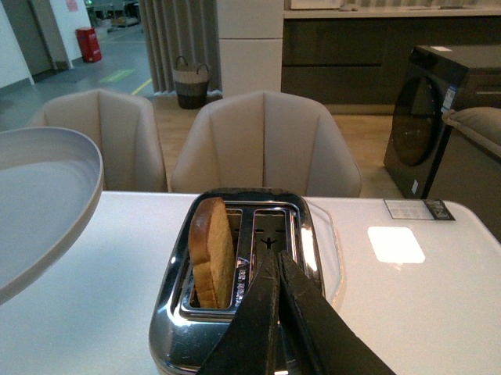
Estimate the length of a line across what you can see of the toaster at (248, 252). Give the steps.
Actual span ≈ 20.0 cm
Edge pixels: (153, 311), (310, 214)
Span in pixels = √((310 - 153)² + (311 - 214)²) = 185 px
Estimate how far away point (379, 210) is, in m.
0.694
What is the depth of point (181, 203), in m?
0.740
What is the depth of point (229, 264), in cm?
35.4
